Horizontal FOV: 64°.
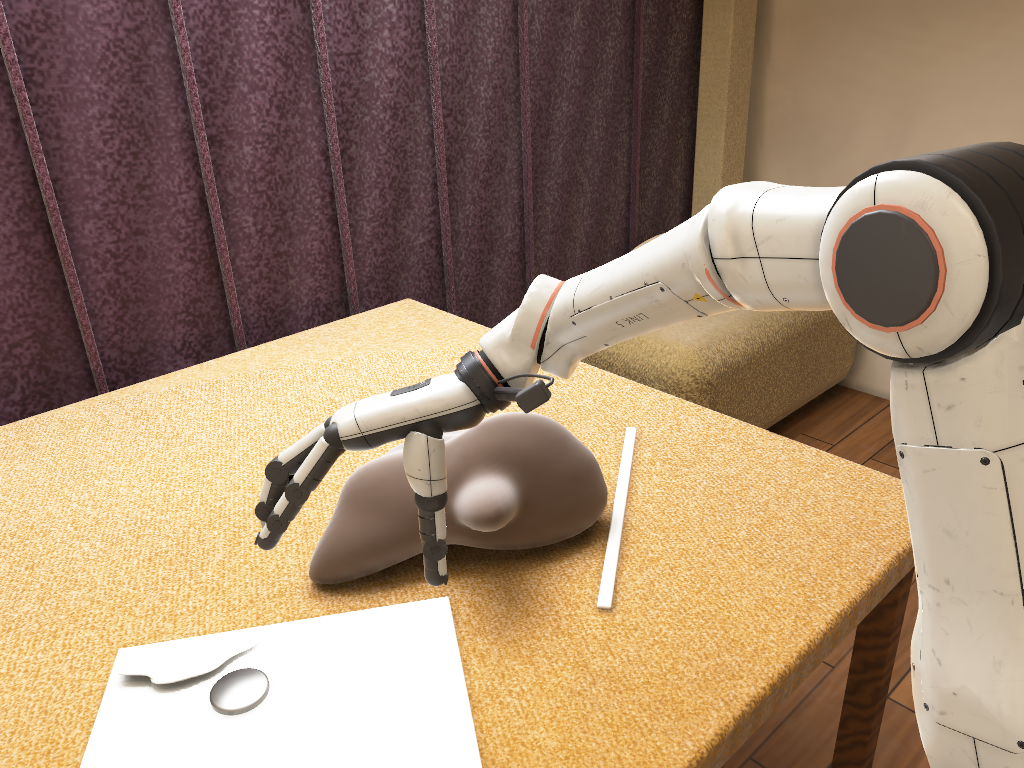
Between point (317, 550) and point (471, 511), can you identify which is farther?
point (317, 550)

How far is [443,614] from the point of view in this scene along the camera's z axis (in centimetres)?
111.9

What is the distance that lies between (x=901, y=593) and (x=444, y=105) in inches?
68.76

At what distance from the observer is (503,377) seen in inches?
30.28

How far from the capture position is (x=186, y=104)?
1.885 m

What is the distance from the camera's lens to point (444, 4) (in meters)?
2.278

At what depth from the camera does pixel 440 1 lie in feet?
7.435

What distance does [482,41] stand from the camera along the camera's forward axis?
7.882 feet

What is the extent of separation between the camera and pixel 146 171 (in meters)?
1.868

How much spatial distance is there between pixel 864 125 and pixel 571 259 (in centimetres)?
117.7

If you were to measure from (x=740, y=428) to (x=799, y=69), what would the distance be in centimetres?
208.6

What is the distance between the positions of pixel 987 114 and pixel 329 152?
2.120m

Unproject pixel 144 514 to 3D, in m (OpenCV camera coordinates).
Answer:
(-0.618, 0.220, 1.379)

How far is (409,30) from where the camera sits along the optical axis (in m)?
2.226

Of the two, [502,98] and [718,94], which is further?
[718,94]

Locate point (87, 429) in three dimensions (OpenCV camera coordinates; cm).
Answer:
(-86.4, 9.3, 166.8)

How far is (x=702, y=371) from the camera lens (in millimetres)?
2548

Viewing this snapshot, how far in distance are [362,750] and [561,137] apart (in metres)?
2.221

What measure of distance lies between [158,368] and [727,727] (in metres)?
1.615

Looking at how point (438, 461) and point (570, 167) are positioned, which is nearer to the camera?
point (438, 461)

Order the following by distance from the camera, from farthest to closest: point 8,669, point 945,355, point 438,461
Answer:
point 8,669 > point 438,461 > point 945,355

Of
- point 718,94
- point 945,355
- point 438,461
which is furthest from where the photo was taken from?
point 718,94

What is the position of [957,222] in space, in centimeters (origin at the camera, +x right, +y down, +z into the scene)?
(20.0, -7.3, 36.8)
